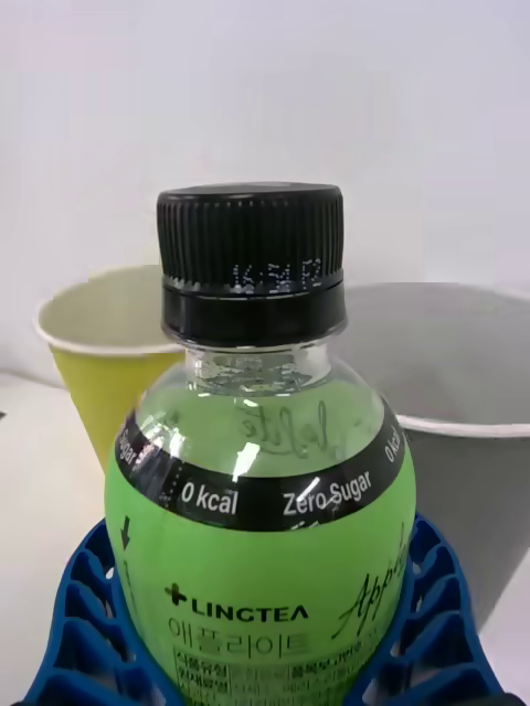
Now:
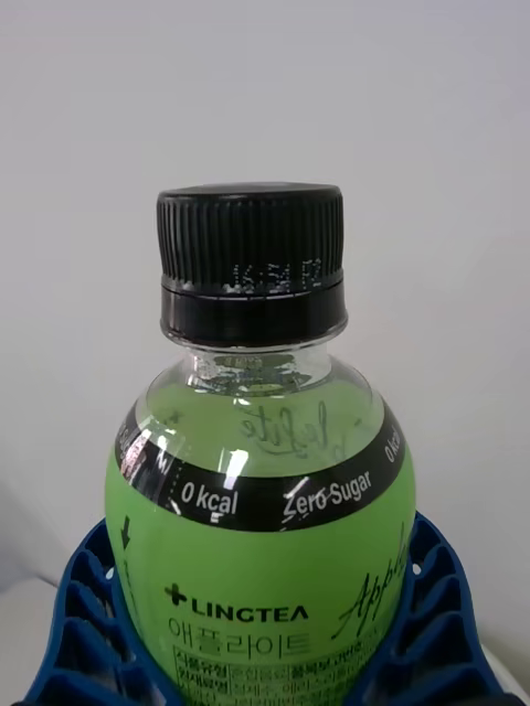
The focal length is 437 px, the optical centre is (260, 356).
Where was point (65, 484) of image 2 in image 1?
out of view
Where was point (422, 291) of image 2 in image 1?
out of view
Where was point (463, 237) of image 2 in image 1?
out of view
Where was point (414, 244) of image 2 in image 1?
out of view
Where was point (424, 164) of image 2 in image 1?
out of view
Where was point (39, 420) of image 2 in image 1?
out of view
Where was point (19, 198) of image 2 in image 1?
out of view
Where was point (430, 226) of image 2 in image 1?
out of view
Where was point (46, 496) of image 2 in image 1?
out of view
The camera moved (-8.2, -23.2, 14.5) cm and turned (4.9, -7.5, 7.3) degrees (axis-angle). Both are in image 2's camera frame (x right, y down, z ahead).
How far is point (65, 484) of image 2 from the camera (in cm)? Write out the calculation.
In image 1: out of view, so can't triangulate
Depth ~ 47.2 cm
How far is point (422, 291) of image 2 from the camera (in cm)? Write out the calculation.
In image 1: out of view, so can't triangulate
Depth ~ 23.0 cm
